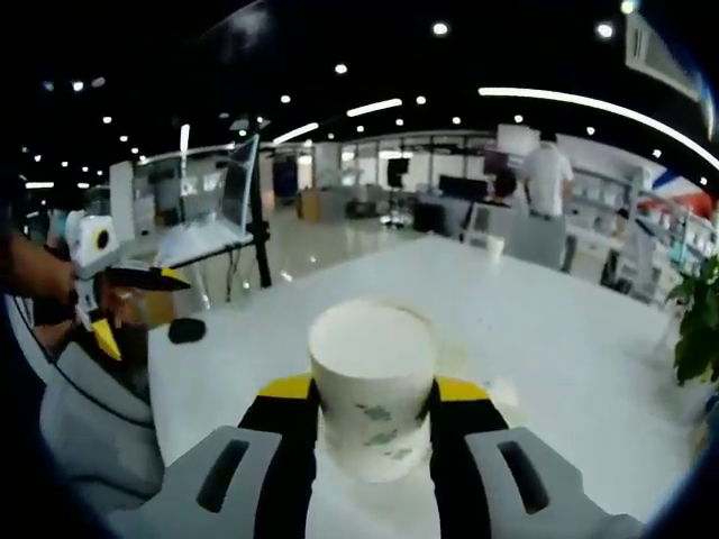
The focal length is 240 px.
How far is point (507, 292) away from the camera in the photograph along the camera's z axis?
23.70 inches

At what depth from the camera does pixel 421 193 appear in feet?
15.694

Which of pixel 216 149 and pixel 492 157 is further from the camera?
pixel 216 149

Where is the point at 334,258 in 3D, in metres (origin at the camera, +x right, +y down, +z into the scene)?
(-0.509, -0.201, 3.273)

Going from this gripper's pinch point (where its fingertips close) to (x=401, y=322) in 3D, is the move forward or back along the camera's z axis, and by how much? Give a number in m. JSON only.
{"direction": "back", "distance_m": 0.031}

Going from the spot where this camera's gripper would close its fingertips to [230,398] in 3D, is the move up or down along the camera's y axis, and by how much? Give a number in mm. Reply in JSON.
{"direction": "down", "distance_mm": 128}

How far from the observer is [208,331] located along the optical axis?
407 mm

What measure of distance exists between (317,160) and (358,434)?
625.8 centimetres

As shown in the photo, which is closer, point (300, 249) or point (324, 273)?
point (324, 273)

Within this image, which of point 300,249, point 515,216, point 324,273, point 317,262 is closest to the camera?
point 324,273

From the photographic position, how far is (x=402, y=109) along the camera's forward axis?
192.42 inches

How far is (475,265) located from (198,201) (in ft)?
20.011

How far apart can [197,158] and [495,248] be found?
6.301 meters

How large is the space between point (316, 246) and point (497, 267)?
10.981 ft

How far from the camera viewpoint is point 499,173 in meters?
2.394

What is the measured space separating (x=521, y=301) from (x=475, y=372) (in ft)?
1.093

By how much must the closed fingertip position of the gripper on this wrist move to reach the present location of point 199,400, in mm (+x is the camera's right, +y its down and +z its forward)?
(-268, 135, 121)

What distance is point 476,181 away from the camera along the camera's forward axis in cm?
451.2

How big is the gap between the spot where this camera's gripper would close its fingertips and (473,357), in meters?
0.310

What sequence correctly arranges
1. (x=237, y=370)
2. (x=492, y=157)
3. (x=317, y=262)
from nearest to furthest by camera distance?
(x=237, y=370), (x=492, y=157), (x=317, y=262)

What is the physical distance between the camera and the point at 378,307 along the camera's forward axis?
10.6cm

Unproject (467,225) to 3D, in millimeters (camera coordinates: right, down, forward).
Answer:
(921, -458, 2100)

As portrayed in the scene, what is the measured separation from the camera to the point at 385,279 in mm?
679

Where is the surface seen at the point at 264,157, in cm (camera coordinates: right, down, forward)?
(-282.5, -307.3, 533.0)

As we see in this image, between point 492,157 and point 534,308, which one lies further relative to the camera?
point 492,157

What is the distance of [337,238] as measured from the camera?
4197mm

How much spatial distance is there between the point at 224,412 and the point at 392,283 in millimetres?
512
